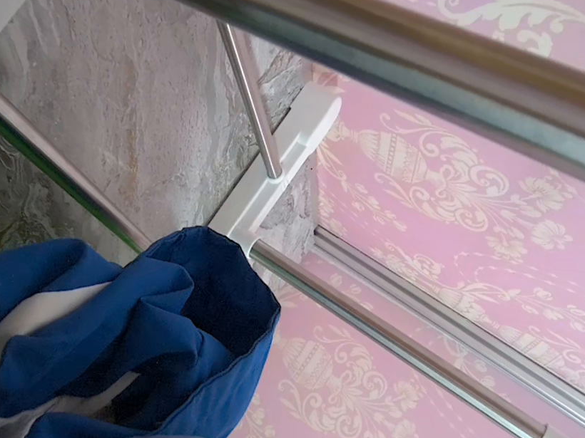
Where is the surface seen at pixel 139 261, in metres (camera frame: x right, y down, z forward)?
(-0.086, 0.023, 0.256)

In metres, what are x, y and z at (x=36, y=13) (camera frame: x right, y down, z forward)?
(-0.146, -0.109, 0.264)

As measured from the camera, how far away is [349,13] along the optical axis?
0.518 ft

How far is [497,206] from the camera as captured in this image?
0.625 meters

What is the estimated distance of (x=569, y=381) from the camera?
82.2cm

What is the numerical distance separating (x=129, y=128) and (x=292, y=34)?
238 mm

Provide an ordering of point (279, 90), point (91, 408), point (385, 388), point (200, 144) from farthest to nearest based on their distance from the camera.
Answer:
point (385, 388)
point (279, 90)
point (200, 144)
point (91, 408)

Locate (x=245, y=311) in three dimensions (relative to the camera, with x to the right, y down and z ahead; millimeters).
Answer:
(-38, 66, 354)

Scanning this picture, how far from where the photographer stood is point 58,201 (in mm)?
333

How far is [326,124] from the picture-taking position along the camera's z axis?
595 millimetres

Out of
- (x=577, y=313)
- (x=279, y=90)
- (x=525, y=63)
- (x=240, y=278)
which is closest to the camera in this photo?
(x=525, y=63)

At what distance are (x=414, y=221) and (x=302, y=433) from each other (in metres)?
0.395

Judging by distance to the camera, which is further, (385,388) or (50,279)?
(385,388)

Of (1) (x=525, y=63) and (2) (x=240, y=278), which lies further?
(2) (x=240, y=278)

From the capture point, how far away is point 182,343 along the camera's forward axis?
245mm

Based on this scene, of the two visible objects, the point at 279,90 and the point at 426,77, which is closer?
the point at 426,77

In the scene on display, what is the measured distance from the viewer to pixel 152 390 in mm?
242

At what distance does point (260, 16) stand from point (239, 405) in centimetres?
19.8

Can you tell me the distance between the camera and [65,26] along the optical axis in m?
0.284

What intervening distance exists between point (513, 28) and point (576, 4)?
47 millimetres

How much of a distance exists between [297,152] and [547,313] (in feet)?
1.376

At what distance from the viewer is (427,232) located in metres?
0.759

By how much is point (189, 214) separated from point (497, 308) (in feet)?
1.745
